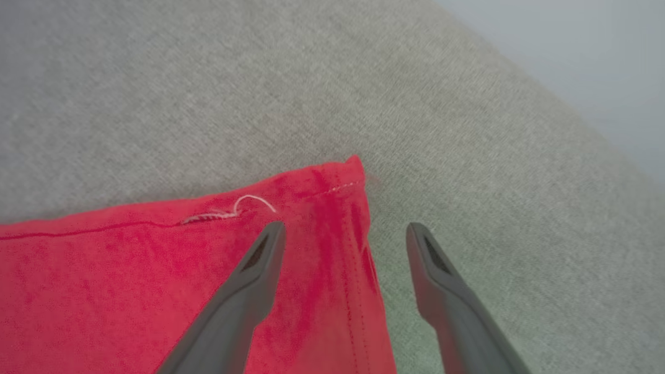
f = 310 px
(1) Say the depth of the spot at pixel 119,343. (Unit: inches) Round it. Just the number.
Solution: 5
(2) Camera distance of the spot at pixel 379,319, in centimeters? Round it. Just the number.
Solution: 13
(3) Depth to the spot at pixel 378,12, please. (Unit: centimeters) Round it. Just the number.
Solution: 18
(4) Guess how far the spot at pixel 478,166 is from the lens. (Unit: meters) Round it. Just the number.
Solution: 0.15
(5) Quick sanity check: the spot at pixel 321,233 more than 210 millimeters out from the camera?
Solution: No.
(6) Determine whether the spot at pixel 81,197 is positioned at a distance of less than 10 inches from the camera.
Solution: Yes.
